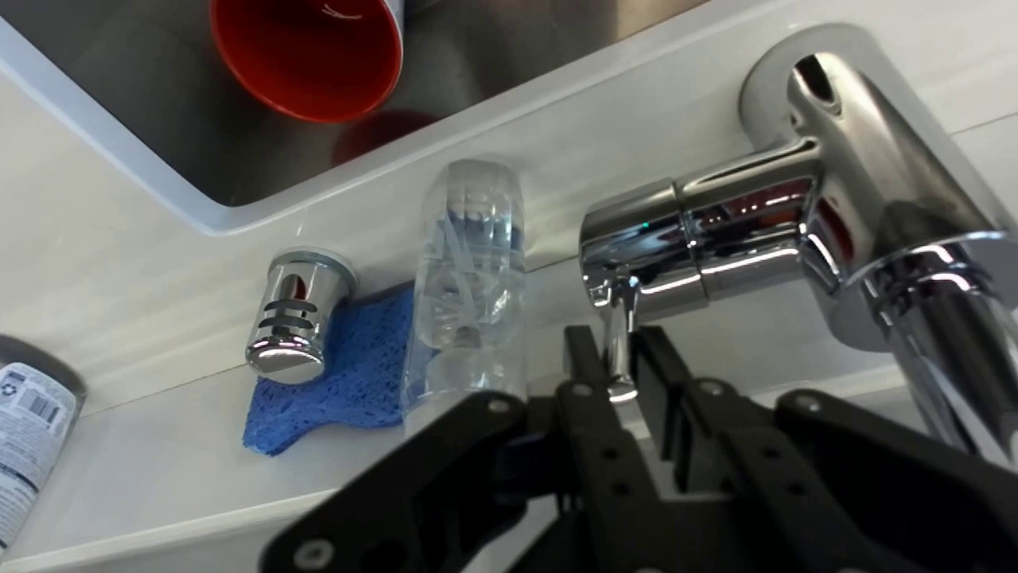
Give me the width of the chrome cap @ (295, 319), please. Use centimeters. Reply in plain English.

The real width of the chrome cap @ (295, 319) is roughly 3.6 centimeters.

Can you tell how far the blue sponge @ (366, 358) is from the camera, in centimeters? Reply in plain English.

From where the picture was taken, the blue sponge @ (366, 358) is about 28.9 centimeters away.

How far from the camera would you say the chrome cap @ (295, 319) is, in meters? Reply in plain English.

The depth of the chrome cap @ (295, 319) is 0.273 meters.

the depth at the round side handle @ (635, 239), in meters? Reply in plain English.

Looking through the camera, the round side handle @ (635, 239) is about 0.197 meters away.

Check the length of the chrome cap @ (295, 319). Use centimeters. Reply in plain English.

The actual length of the chrome cap @ (295, 319) is close to 6.9 centimeters.

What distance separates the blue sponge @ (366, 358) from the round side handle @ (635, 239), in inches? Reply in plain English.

Measured in 3D, the distance from the blue sponge @ (366, 358) to the round side handle @ (635, 239) is 6.1 inches.

